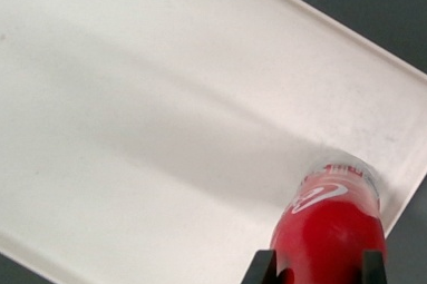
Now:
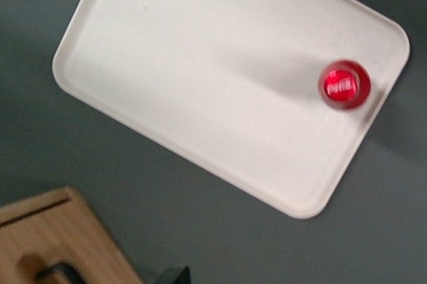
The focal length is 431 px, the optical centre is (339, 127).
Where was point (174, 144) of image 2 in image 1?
[52, 263]
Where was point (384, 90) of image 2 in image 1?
[404, 188]
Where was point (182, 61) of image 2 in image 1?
[65, 128]
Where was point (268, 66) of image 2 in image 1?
[209, 140]
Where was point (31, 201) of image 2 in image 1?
out of view
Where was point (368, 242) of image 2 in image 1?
out of view
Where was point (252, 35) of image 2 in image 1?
[183, 87]
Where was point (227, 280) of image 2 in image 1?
out of view
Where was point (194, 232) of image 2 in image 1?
out of view
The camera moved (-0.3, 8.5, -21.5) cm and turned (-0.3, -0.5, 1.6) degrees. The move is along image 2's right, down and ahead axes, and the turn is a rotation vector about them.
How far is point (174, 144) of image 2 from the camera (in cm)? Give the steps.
Match in image 1: (52, 263)
Lens distortion: too large to triangulate
Estimated depth ≈ 53.7 cm
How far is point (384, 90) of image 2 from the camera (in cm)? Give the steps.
Match in image 1: (404, 188)
Lens distortion: small
Without the rotation = (404, 188) rotated by (0.3, 0.5, -1.6) degrees = (409, 184)
Disparity in y = 184 - 90 = 94 px
Pixels from centre = 184 - 127 = 57 px
Depth = (focal length · move down - pixels from centre · move ahead) / disparity = (431 · 8.5 - 57 · (-21.5)) / 94 = (3663.5 - (-1225.5)) / 94 = 4889 / 94 = 52.0 cm
